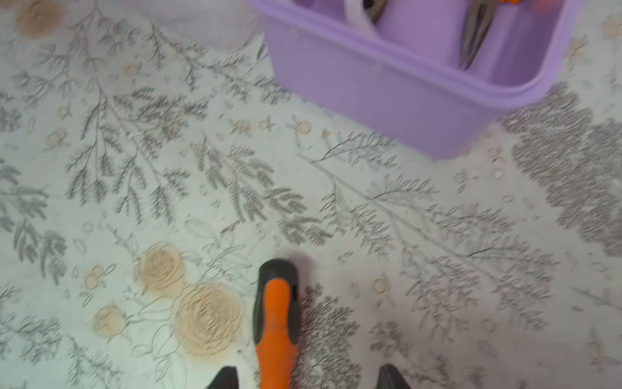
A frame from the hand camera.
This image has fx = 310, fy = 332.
depth from camera for the screwdriver at (x=276, y=370)
Reply in plain English. The screwdriver at (x=276, y=370) sits 0.151 m from the camera.
Give me the depth of the point at (x=165, y=329). Reply in plain English. The point at (x=165, y=329) has a depth from the camera of 0.176 m.
What is the distance between the camera and the point at (x=230, y=170)? Reply in plain English. The z-distance from the camera to the point at (x=230, y=170) is 0.206 m.
Between the point at (x=500, y=331) and the point at (x=120, y=31), what's closest to the camera? Reply in plain English. The nearer to the camera, of the point at (x=500, y=331) and the point at (x=120, y=31), is the point at (x=500, y=331).
In this picture, how far from the camera is the point at (x=22, y=55)? Reply in plain English. From where the picture was taken, the point at (x=22, y=55) is about 0.239 m away.
Distance of the point at (x=165, y=329) relative to the point at (x=548, y=79)? Reply in plain English. The distance from the point at (x=548, y=79) to the point at (x=165, y=329) is 0.223 m.
distance from camera to the point at (x=548, y=79)? Reply in plain English. The distance from the camera to the point at (x=548, y=79) is 0.136 m.
Along the viewing direction, how far away is the point at (x=71, y=115)? Reply in plain English. From the look of it, the point at (x=71, y=115) is 0.221 m from the camera.
